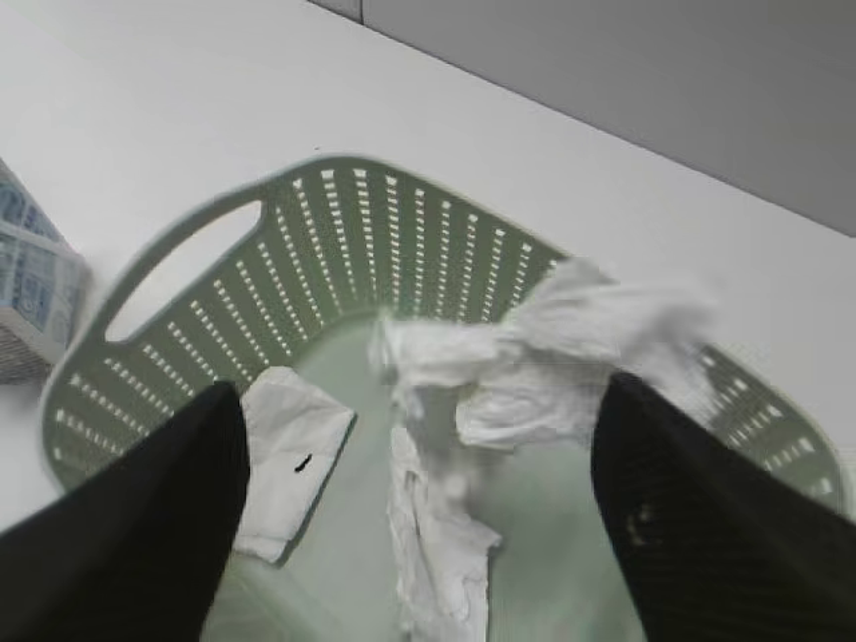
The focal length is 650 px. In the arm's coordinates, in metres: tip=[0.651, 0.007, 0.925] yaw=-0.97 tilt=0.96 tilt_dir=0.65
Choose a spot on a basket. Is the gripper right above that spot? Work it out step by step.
Basket: pixel (355, 237)
Spot straight below the gripper: (447, 553)
Offset right in the image ≈ -0.031 m
Offset up in the image ≈ 0.110 m
Image right, in the arm's axes = (cos(yaw), sin(yaw)) = (cos(-0.97), sin(-0.97)) = (0.565, -0.825)
Image up, in the arm's axes = (-sin(yaw), cos(yaw)) = (0.825, 0.565)
Move = offset right * image right + offset up * image up = -0.031 * (0.565, -0.825) + 0.110 * (0.825, 0.565) = (0.073, 0.088) m
Goal = tip + move = (0.651, 0.007) + (0.073, 0.088) = (0.724, 0.095) m
Length of the move = sqrt(0.073^2 + 0.088^2) = 0.114 m
Lined up (within 0.02 m)? 0.114 >= 0.02, so no
